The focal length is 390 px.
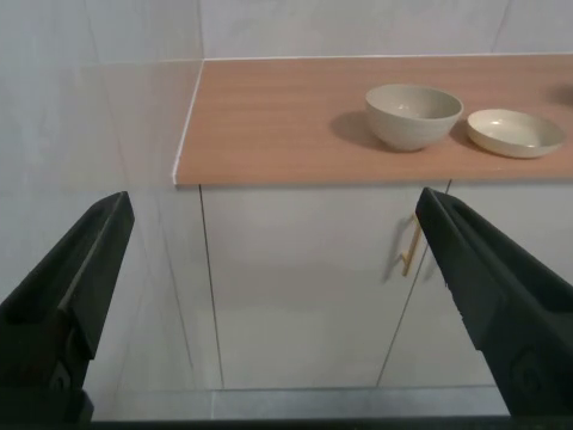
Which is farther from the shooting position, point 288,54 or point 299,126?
point 288,54

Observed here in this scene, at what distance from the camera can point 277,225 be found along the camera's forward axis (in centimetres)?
62.8

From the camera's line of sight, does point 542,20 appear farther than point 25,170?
Yes

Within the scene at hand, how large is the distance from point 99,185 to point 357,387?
915 mm

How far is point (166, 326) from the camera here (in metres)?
0.47

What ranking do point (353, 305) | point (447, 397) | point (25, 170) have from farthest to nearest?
point (447, 397) → point (353, 305) → point (25, 170)

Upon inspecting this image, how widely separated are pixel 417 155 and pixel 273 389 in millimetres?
676

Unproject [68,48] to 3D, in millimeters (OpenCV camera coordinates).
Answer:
(-128, -98, 216)

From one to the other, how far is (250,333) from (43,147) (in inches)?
26.79

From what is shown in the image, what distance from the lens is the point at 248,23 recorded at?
943 mm

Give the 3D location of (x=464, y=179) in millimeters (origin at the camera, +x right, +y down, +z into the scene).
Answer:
(258, -52, 595)

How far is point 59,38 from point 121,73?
0.10 m

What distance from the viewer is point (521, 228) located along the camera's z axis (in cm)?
69.9

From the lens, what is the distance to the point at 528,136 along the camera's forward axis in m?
0.69

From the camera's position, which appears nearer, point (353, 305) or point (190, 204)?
point (190, 204)

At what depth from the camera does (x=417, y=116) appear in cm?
67.7

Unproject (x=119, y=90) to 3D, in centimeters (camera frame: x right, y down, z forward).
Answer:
(-13.5, -10.1, 30.3)

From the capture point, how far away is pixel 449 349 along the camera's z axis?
2.982ft

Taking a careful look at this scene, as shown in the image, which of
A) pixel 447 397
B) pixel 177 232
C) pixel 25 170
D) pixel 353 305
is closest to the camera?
pixel 25 170

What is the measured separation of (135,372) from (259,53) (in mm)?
850

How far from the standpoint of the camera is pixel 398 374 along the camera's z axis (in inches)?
37.99

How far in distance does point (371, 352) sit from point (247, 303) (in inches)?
13.27

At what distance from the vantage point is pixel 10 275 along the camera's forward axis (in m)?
0.16
